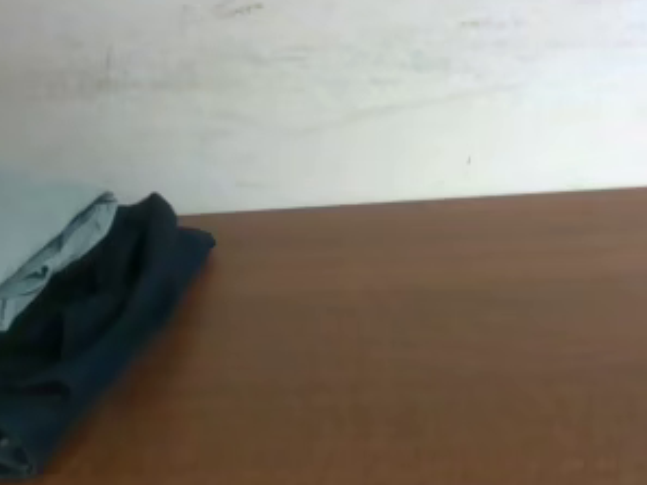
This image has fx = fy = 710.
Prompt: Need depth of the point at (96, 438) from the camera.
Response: Around 36.5 centimetres

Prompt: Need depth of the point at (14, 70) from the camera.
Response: Around 57.2 centimetres

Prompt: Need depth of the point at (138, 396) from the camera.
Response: Around 39.7 centimetres

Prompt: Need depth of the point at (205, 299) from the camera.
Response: Around 49.6 centimetres

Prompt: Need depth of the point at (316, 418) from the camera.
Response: Around 37.4 centimetres

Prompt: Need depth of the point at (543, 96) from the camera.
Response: Around 59.5 centimetres

